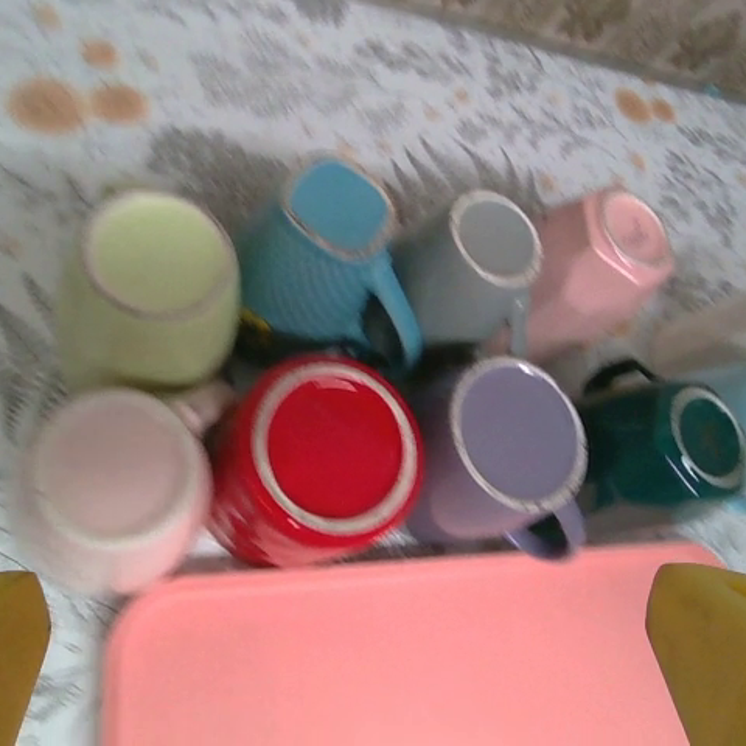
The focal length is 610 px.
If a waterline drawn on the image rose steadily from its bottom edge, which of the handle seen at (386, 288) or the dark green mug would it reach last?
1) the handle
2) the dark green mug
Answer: 1)
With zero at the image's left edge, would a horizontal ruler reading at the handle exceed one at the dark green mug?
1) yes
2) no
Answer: 2)
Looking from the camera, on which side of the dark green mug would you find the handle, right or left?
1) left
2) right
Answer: 1)
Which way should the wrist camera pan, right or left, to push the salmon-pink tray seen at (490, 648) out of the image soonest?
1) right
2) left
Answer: 2)
